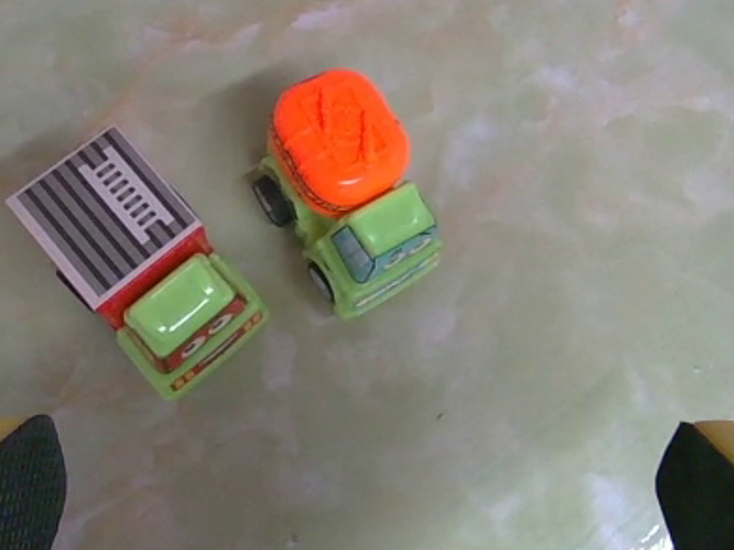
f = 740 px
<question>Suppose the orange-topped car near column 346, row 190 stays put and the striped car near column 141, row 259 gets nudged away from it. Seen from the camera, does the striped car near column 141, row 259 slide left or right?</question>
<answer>left</answer>
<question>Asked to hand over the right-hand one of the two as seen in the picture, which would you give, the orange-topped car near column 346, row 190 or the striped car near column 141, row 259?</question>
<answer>the orange-topped car</answer>
